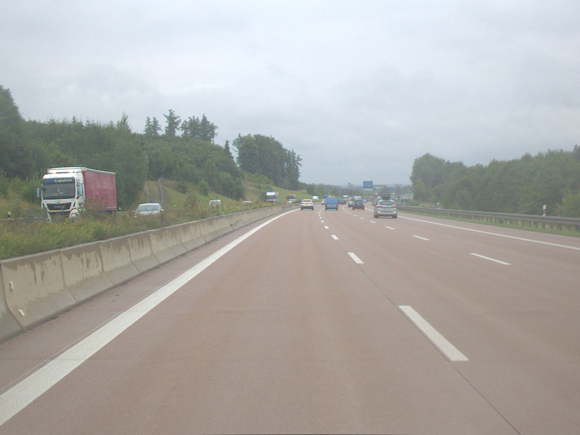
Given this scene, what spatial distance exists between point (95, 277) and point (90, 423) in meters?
10.6

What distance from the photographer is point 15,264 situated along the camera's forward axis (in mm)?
14012

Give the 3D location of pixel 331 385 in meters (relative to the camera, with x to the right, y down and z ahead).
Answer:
(0.34, 1.36, 10.12)

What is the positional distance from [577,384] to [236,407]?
2.98 meters

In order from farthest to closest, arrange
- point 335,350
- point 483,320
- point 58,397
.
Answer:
point 483,320 > point 335,350 > point 58,397

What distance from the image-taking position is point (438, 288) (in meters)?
21.0

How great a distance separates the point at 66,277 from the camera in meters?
16.8

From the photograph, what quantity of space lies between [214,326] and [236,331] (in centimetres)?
64

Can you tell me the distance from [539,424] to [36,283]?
26.4 feet

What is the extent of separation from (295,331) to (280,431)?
6.10 meters

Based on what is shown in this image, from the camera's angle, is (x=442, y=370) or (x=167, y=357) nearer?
(x=442, y=370)

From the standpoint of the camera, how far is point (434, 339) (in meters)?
13.5

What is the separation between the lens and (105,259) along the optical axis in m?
20.1

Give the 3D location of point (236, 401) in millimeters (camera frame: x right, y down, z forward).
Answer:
(-397, 1357, 9212)

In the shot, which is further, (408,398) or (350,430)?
(408,398)

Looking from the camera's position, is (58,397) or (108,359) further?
(108,359)

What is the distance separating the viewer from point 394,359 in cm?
1169

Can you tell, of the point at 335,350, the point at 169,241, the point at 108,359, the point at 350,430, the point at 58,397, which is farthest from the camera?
the point at 169,241

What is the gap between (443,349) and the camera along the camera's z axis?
41.0ft

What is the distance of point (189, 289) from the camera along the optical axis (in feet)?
66.8

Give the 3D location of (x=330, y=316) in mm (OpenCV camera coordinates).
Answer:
(521, 1275, 16099)

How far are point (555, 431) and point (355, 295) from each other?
11333mm

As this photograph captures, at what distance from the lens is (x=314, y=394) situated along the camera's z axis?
975 cm
